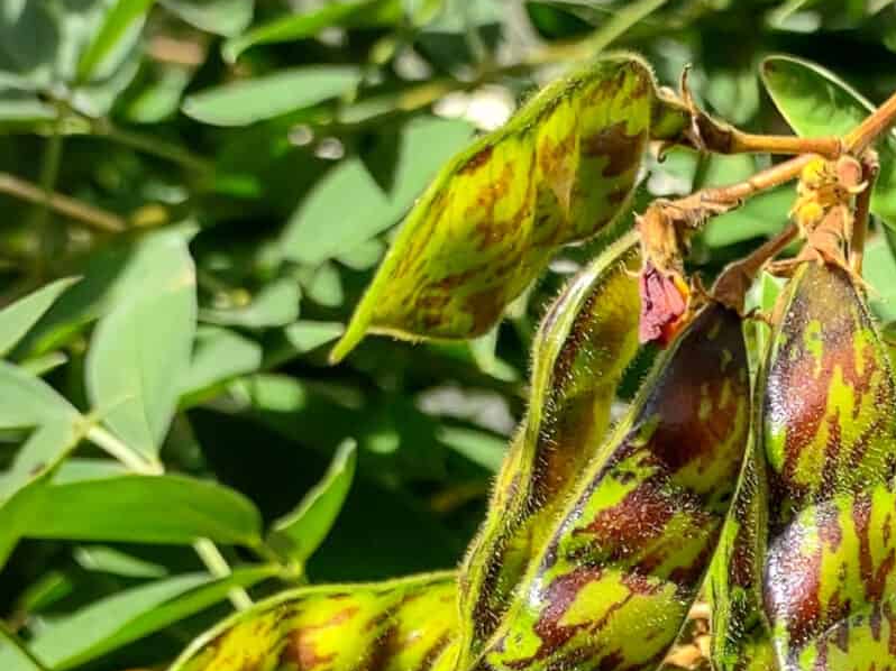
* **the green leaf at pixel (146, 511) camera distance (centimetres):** 27.9
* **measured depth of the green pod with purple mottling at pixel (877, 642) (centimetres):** 21.6
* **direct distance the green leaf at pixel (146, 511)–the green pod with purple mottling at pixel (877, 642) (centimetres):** 9.4
